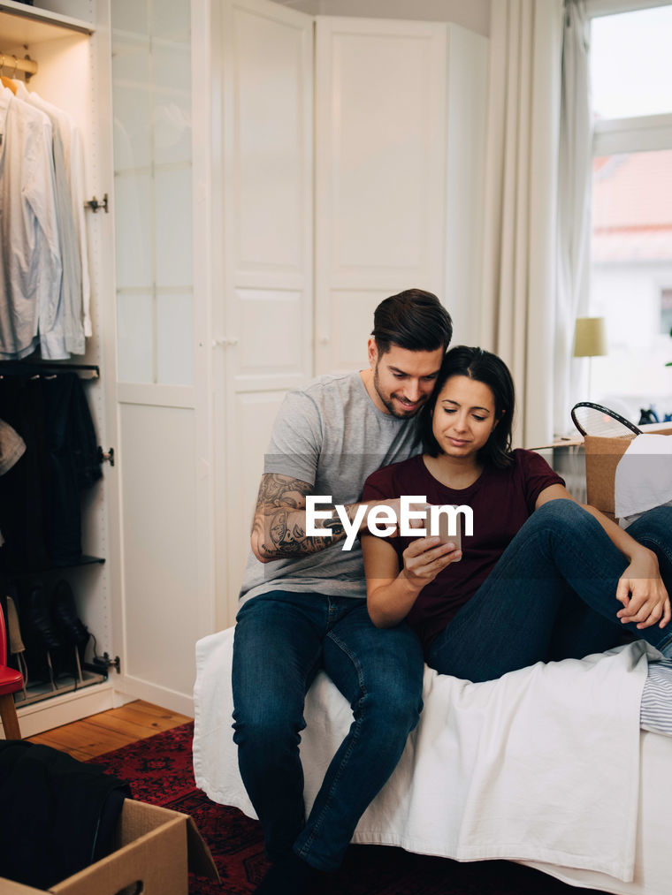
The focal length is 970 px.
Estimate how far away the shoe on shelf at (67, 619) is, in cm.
300.0
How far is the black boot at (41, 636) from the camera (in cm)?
291.8
